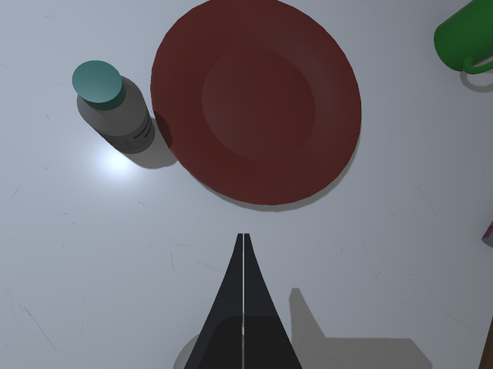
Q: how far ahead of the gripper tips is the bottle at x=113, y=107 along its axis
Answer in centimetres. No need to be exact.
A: 10 cm from the fingertips.
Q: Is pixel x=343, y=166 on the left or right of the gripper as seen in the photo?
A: Confirmed: right.
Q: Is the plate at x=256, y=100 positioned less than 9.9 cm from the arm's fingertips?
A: no
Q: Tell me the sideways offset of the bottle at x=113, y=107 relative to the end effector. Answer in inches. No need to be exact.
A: From here, 4 in to the left.
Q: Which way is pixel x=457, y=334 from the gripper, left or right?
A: Right, as far as I can tell.
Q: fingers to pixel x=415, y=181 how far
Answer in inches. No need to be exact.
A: About 13 in from pixel x=415, y=181.
